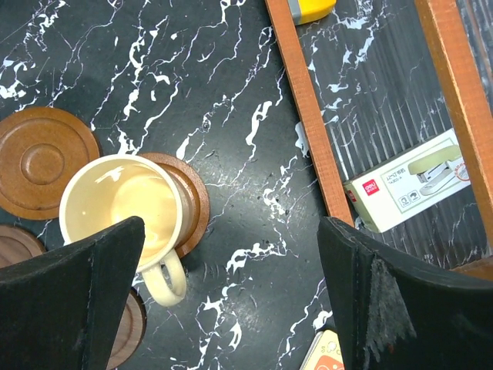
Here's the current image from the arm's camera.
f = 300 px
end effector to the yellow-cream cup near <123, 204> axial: 9.1 cm
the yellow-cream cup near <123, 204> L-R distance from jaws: 10.8 cm left
